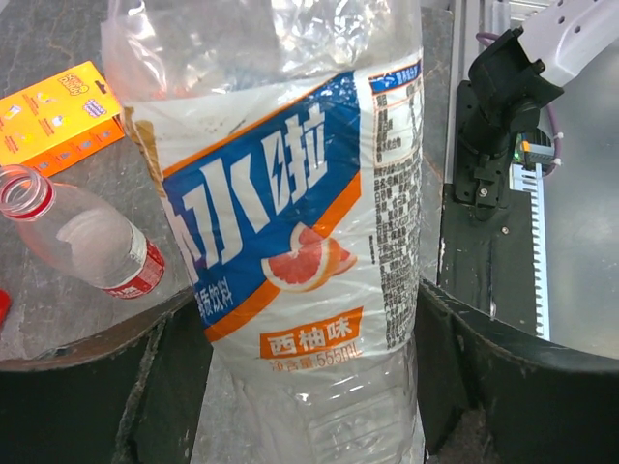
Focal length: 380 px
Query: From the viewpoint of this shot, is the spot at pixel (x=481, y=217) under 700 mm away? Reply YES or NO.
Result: YES.
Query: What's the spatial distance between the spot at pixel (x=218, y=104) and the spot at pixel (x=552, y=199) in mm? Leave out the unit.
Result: 528
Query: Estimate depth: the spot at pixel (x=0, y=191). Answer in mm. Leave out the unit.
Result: 223
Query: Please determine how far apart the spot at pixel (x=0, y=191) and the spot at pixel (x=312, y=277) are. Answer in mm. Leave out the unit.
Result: 236
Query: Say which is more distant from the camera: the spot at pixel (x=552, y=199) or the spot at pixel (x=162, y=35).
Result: spot at pixel (x=552, y=199)
